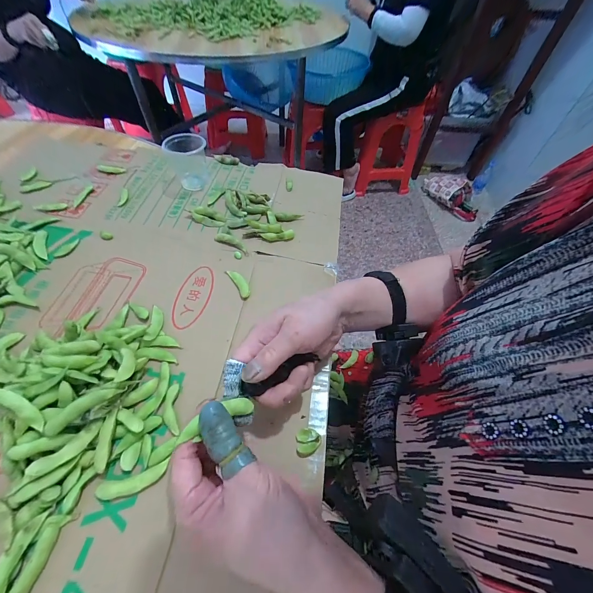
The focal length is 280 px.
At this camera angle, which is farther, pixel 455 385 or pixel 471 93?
pixel 471 93

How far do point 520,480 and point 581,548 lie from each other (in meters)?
0.037

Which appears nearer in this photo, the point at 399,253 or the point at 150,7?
the point at 150,7

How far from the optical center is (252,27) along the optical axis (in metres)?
1.022

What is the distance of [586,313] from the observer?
176mm

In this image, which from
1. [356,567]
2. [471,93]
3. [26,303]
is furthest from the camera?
[471,93]

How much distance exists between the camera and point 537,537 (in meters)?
0.165

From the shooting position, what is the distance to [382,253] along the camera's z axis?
1.396 metres

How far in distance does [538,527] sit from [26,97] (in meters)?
1.794

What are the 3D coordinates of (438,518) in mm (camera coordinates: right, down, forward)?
(119, 187, 236)

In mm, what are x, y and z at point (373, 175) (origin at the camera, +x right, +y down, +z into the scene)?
(434, -682, 1578)

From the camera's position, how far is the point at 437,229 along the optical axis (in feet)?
4.927

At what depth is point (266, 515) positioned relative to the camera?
173mm

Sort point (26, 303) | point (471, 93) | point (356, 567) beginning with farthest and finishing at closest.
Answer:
point (471, 93)
point (26, 303)
point (356, 567)

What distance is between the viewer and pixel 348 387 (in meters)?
0.491

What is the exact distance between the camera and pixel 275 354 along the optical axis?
22.8 centimetres

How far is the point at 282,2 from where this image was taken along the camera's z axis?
3.414 ft

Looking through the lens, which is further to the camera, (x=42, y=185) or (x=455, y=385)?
(x=42, y=185)

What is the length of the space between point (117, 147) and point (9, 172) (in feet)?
0.598

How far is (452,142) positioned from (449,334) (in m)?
1.717

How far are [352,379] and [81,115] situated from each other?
1552 millimetres

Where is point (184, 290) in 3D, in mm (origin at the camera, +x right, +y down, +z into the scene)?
(-145, -8, 363)

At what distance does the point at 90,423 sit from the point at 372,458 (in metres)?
0.336
